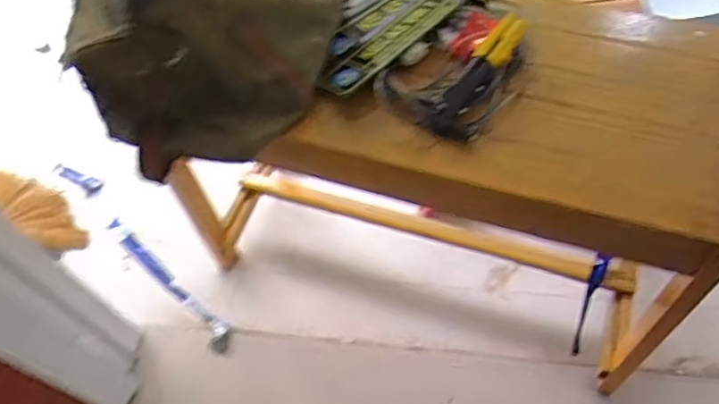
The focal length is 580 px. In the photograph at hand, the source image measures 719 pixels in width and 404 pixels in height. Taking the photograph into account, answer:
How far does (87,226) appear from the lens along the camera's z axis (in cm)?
173.6

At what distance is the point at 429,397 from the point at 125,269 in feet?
2.852

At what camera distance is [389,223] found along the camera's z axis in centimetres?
149.5

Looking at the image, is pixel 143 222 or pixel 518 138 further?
pixel 143 222

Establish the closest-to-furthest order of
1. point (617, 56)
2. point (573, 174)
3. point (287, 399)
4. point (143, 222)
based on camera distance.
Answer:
point (573, 174) → point (617, 56) → point (287, 399) → point (143, 222)

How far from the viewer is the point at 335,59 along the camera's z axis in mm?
986

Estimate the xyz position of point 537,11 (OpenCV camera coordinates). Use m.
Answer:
(0.328, -0.352, 1.044)

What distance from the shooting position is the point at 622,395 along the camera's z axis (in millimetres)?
1376

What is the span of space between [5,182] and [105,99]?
1150mm

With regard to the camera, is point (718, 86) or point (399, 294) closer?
point (718, 86)

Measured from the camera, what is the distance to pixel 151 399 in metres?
1.426

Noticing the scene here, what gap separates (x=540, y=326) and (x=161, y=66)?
3.690ft

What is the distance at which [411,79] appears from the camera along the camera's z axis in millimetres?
961

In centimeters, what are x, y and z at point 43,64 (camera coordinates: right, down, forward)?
(-119.3, -52.1, 225.2)

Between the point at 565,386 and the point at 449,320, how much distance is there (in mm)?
323

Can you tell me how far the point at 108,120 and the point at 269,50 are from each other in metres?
0.274

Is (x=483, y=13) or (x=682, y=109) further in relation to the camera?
(x=483, y=13)

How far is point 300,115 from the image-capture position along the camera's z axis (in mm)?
947

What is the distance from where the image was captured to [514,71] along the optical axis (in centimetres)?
94.6

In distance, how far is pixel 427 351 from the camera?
145.8 centimetres

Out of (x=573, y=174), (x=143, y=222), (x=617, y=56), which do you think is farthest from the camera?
(x=143, y=222)

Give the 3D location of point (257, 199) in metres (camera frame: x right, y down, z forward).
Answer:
(-0.268, -0.007, 1.560)

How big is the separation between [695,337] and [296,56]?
1.205m
